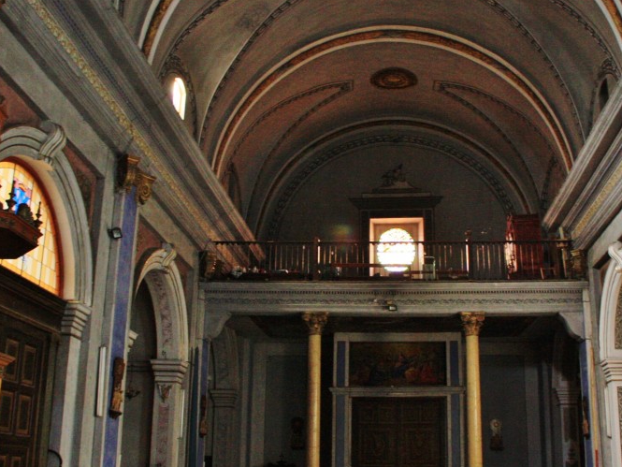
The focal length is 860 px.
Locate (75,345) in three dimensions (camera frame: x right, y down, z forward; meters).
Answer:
(-2.72, 1.30, 10.09)

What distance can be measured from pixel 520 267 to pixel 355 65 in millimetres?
5451

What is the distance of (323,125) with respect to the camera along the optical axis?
2036 cm

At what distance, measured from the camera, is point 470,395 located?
15.8 meters

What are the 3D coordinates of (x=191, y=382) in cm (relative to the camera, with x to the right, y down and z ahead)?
(-201, 251, 1462)

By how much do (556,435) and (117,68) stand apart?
12.3m

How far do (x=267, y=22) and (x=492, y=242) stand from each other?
5506 mm

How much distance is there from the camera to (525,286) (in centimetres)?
1529

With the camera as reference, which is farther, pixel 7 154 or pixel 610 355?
pixel 610 355

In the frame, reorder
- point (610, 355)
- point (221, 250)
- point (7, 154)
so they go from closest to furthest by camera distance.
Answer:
1. point (7, 154)
2. point (610, 355)
3. point (221, 250)

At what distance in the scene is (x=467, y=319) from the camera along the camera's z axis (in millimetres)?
15506

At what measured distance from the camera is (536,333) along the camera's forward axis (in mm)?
18568

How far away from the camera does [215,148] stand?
52.5ft

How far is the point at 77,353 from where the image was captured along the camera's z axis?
10.1 metres

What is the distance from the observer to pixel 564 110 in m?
15.4

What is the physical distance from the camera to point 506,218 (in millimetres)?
20341

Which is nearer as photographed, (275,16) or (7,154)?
(7,154)

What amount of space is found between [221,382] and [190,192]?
550 cm

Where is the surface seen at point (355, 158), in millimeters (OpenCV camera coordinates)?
(1116, -1854, 21290)

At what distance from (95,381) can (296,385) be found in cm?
974

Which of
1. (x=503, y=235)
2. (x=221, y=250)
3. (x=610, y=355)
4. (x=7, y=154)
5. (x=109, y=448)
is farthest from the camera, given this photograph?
(x=503, y=235)

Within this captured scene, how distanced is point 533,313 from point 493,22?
17.1ft
